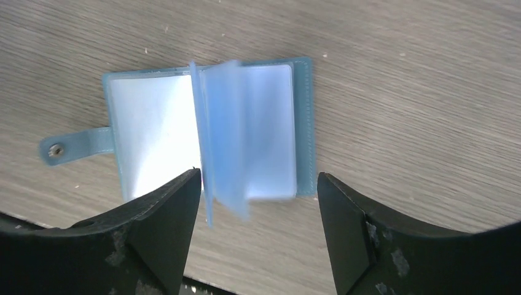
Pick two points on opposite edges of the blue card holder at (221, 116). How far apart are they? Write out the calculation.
True size ≈ 19.5 cm
Opposite edges: (39, 151), (314, 137)
Size in the image = √((314 − 39)² + (151 − 137)²) = 275 px
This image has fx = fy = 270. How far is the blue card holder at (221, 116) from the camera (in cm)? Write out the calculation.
Distance = focal length × true size / size in the image = 270 × 19.5 / 275 = 19.1 cm
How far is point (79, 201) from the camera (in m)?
0.23
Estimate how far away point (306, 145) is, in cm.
20.8
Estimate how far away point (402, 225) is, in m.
0.07
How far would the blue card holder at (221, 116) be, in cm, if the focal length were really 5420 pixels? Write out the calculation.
Distance = focal length × true size / size in the image = 5420 × 19.5 / 275 = 384.3 cm
